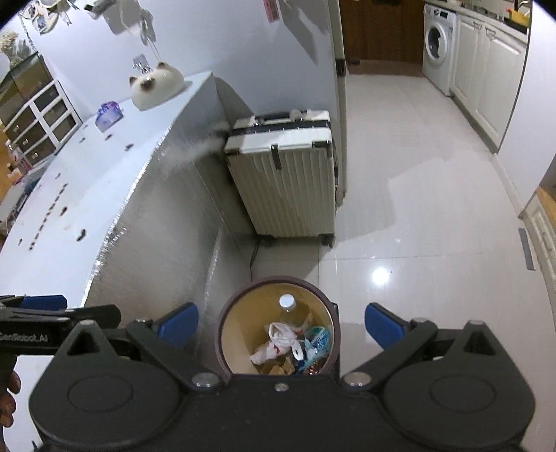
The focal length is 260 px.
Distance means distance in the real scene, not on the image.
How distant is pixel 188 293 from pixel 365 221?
0.863 meters

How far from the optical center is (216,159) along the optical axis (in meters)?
0.757

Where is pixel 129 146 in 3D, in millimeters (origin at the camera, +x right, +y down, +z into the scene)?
(-372, -229, 515)

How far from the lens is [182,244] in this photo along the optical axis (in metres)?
0.578

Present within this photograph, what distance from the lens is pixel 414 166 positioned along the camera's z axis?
1297 mm

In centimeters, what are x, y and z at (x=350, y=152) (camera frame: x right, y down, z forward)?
(40.0, -52.9, 144.0)

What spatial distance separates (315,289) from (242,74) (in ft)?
2.356

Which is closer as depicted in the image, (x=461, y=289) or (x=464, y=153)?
(x=461, y=289)

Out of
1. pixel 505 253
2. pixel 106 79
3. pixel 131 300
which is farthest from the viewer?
pixel 505 253

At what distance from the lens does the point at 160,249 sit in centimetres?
49.0

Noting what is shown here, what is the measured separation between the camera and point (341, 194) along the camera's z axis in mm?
1182

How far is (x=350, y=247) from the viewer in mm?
1105

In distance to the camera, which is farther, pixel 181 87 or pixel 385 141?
pixel 385 141

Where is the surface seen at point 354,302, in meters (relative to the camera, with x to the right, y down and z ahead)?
(0.278, 0.240, 0.972)

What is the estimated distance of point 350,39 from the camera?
2026 mm

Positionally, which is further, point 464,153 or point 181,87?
point 464,153

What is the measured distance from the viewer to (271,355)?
0.587 m

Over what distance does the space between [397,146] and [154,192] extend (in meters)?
1.434

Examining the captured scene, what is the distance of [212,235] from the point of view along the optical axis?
0.741 m

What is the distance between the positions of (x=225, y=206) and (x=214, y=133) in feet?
0.798

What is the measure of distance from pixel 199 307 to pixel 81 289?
36.4 centimetres

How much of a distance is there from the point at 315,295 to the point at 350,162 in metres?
1.096

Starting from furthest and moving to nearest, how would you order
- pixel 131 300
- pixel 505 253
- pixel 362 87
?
pixel 362 87
pixel 505 253
pixel 131 300
